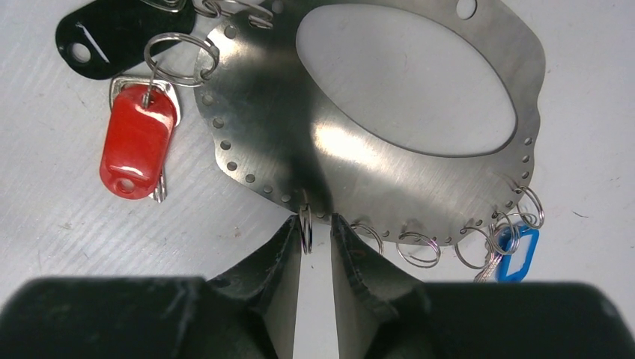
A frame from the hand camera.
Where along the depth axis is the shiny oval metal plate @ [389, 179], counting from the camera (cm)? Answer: About 16.0 centimeters from the camera.
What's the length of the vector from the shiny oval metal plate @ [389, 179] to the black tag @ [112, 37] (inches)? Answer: The distance is about 5.0 inches.
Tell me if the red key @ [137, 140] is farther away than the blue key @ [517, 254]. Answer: no
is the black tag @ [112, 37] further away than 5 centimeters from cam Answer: yes
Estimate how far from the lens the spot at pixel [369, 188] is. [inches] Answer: 6.3 inches or so.
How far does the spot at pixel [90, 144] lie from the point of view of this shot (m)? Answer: About 0.128 meters from the camera.
